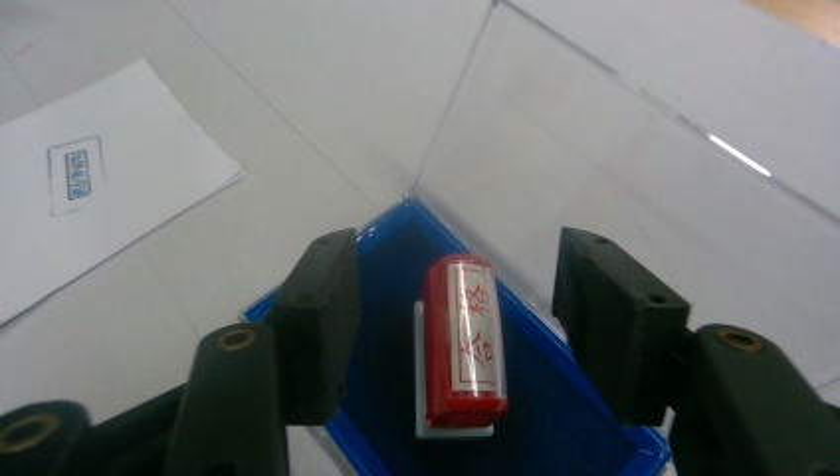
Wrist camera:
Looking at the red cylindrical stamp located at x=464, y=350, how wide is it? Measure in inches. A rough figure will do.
1 inch.
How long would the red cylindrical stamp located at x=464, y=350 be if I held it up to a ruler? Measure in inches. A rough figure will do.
2 inches.
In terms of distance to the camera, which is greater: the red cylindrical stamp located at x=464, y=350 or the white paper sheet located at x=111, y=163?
The white paper sheet.
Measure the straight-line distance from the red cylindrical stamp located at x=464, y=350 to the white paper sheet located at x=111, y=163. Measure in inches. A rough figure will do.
8 inches.
